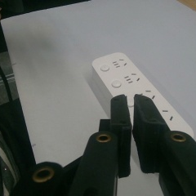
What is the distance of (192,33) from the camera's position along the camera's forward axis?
0.420 metres

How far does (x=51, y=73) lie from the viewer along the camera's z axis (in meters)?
0.349

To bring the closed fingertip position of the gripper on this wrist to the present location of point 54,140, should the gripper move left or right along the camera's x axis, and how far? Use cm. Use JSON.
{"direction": "left", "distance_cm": 7.9}

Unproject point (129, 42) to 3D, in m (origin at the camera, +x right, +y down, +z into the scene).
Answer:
(0.073, -0.127, 0.405)

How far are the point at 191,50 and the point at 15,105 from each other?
411 millimetres

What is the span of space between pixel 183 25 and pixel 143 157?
1.569 ft

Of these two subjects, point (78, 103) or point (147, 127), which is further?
point (78, 103)

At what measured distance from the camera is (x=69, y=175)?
0.192 ft

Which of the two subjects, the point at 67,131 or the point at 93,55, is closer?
the point at 67,131

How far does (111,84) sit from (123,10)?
32.9 centimetres

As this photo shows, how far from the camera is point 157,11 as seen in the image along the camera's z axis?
0.500 metres

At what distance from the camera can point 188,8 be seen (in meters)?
0.503

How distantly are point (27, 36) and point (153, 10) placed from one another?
1.155ft

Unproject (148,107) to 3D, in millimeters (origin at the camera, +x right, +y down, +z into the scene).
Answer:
(23, 4, 81)

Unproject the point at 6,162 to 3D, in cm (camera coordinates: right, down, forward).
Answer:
(-13.7, 9.7, 27.4)

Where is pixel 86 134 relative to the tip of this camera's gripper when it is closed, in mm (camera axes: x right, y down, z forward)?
(-33, 47, 152)

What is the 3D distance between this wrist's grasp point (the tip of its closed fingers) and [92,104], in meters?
0.187

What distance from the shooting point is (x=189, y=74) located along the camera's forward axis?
33.1 centimetres

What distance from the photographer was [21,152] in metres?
0.308

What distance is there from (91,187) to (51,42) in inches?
16.33

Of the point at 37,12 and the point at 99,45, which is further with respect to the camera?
the point at 37,12

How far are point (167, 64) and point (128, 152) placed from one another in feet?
1.053

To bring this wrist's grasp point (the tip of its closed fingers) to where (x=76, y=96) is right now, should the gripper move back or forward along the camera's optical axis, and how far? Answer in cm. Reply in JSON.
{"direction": "forward", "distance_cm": 20.0}

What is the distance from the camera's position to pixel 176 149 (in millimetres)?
58

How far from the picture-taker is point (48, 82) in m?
0.336

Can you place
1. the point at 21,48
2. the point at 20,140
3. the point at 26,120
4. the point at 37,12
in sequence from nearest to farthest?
1. the point at 26,120
2. the point at 20,140
3. the point at 21,48
4. the point at 37,12

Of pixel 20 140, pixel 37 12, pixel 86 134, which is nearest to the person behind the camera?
pixel 86 134
